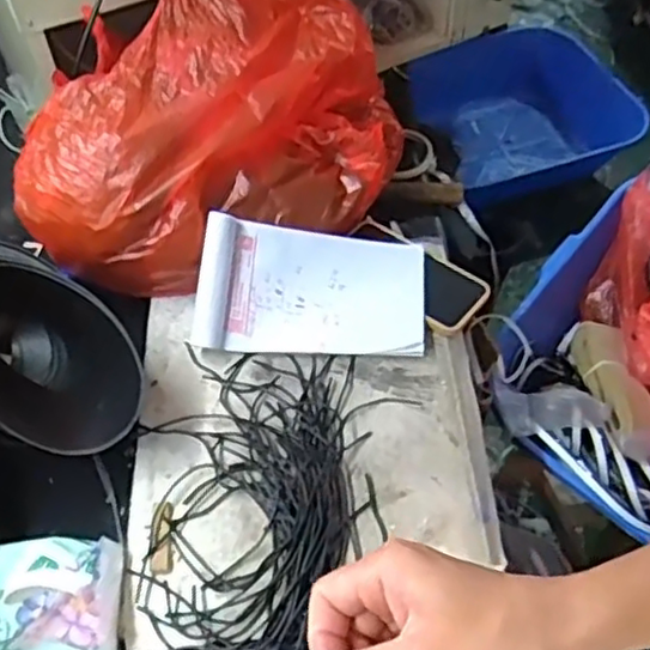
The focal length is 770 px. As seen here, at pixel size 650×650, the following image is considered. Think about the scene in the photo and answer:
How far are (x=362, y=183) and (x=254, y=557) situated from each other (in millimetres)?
396

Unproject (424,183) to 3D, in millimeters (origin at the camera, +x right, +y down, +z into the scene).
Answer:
(118, -168, 917)

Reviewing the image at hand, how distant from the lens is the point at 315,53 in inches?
31.00

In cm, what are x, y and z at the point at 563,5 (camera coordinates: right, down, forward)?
(74.5, -100.0, 242.4)

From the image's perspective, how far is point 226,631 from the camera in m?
0.594

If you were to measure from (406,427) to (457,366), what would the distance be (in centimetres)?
8.8

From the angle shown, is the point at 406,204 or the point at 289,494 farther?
the point at 406,204

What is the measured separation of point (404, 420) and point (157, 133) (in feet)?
1.148

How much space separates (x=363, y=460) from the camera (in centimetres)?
68.2

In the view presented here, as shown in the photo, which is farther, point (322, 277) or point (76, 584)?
point (322, 277)

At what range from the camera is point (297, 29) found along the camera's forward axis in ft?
2.651

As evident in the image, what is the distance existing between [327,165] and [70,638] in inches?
19.86

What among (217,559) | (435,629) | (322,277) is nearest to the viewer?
(435,629)

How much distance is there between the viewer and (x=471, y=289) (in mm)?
789

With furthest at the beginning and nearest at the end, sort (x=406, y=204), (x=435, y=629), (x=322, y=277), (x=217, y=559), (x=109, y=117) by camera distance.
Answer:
(x=406, y=204)
(x=322, y=277)
(x=109, y=117)
(x=217, y=559)
(x=435, y=629)

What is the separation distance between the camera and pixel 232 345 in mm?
752

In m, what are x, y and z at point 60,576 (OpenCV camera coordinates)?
(-0.196, 0.186, 0.568)

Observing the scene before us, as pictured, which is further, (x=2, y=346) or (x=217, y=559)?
(x=2, y=346)

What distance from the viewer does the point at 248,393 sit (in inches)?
28.67

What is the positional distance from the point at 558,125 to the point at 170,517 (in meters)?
1.701

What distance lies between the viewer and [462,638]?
1.002ft

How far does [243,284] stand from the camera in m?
0.761

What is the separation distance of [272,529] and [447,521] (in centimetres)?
14.6
